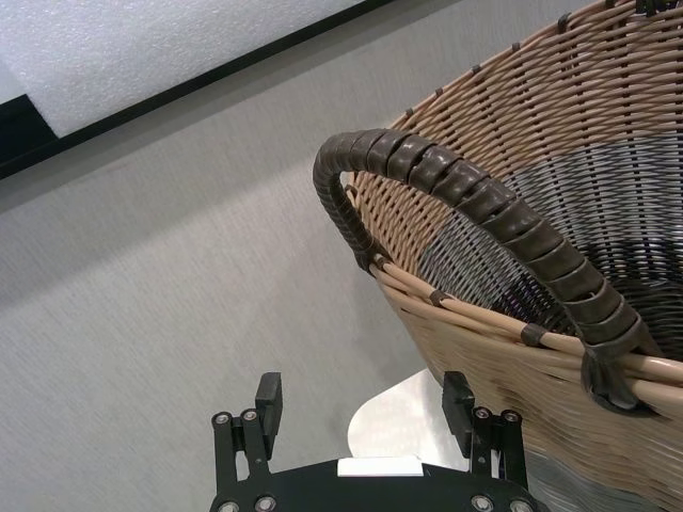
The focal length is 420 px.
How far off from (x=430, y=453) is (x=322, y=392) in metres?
0.23

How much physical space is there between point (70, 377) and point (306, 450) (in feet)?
1.18

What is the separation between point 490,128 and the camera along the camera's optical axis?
42.6 cm

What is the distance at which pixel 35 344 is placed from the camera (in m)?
0.48

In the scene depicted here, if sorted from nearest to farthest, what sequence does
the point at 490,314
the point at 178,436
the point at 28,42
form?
the point at 490,314
the point at 28,42
the point at 178,436

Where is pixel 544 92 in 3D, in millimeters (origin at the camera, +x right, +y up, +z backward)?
(202, 163, -403)

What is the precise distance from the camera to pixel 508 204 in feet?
0.33

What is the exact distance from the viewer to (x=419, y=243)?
16.04 inches

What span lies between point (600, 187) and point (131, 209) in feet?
1.64

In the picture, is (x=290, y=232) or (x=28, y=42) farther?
(x=290, y=232)

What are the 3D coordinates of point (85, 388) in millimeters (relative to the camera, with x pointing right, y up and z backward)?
(-316, -162, -523)

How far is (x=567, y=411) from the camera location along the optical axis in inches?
5.95

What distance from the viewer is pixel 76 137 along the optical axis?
1.299ft

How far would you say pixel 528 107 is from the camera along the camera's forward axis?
0.41 meters

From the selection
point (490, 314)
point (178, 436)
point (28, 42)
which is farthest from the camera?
point (178, 436)

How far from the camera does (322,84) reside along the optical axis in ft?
1.54

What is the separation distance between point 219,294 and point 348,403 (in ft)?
0.92

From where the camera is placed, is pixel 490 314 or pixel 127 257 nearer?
pixel 490 314

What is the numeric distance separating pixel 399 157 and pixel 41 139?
0.41 meters

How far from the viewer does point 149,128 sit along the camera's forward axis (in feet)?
1.42

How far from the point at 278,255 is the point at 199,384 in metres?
0.21

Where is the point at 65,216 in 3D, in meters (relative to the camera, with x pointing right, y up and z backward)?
(-0.288, 0.047, -0.441)
